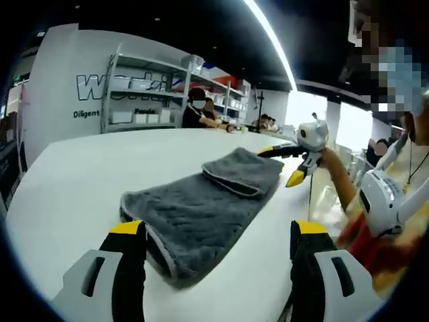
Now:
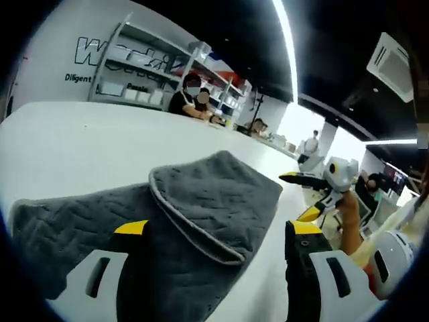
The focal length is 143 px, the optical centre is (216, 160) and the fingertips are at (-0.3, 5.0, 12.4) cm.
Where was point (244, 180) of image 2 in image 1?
[257, 162]
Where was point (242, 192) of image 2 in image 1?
[256, 169]
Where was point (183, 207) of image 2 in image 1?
[225, 177]
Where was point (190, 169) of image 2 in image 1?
[221, 161]
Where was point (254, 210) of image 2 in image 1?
[265, 176]
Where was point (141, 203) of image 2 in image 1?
[201, 181]
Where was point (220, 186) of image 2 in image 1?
[242, 167]
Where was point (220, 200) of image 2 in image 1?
[243, 173]
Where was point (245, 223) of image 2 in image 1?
[260, 182]
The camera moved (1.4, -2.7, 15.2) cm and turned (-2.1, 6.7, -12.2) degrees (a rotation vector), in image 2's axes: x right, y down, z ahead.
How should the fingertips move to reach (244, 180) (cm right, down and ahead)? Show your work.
Same point in image 1: (257, 162)
Lens distortion: too large to triangulate
Depth ≈ 27.7 cm
Right of the camera ≈ 5.6 cm
Down from the camera ≈ 3.8 cm
Offset = (right, down, depth) - fingertips = (5.6, 3.8, 27.7) - (-0.3, 5.0, 12.4) = (5.9, -1.2, 15.3) cm
Between the fingers? no
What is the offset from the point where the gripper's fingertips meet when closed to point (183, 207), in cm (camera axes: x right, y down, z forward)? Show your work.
Same point in image 1: (225, 177)
Lens distortion: small
Corrected for the turn = (225, 177) rotated by (2.1, -6.7, 12.2) degrees = (205, 171)
Disparity in y = 171 - 207 = -36 px
Pixels from centre = 171 - 160 = 11 px
Depth = (focal length × move down - pixels from centre × move ahead) / disparity = (143 × (-2.7) - 11 × 15.2) / (-36) = (-386.1 - 167.2) / (-36) = -553.3 / (-36) = 15.4 cm
Right of the camera ≈ -3.8 cm
Down from the camera ≈ 5.3 cm
Offset = (right, down, depth) - fingertips = (-3.8, 5.3, 15.4) - (-0.3, 5.0, 12.4) = (-3.5, 0.3, 3.0) cm
Between the fingers? no
